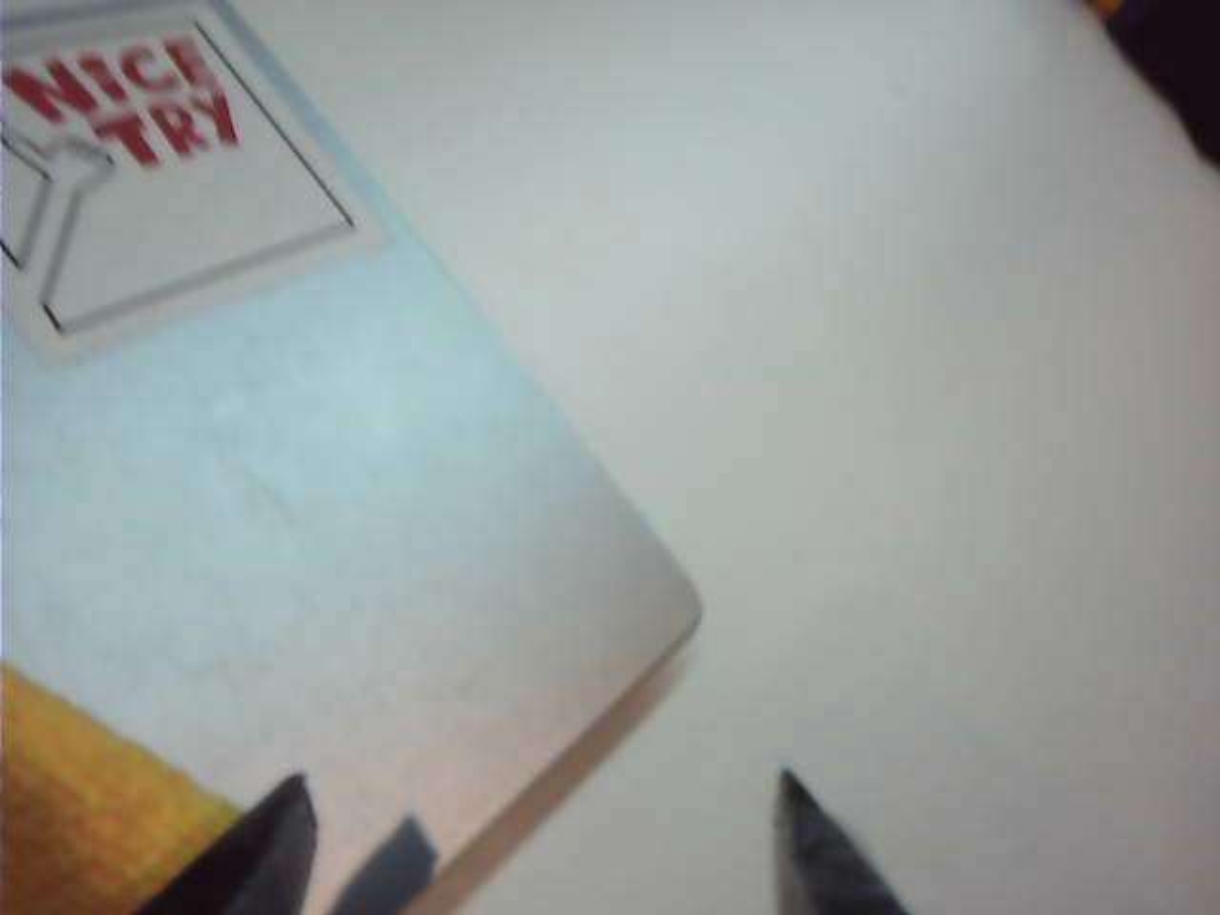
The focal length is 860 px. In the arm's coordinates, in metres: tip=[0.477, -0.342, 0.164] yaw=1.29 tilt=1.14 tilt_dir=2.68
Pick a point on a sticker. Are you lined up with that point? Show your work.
Sticker: at (172, 189)
Going straight down, the gripper lands at: (391, 909)
Gap right in the image ~ -0.082 m
Gap up in the image ~ 0.152 m
Image right, in the arm's axes = (cos(yaw), sin(yaw)) = (cos(1.29), sin(1.29)) = (0.277, 0.961)
Image up, in the arm's axes = (-sin(yaw), cos(yaw)) = (-0.961, 0.277)
Move = gap right * image right + gap up * image up = -0.082 * (0.277, 0.961) + 0.152 * (-0.961, 0.277) = (-0.169, -0.037) m
Goal = tip + move = (0.477, -0.342) + (-0.169, -0.037) = (0.308, -0.379) m
Distance to move = sqrt((-0.169)**2 + (-0.037)**2) = 0.173 m
Lined up (within 0.02 m)? 0.173 >= 0.02, so no
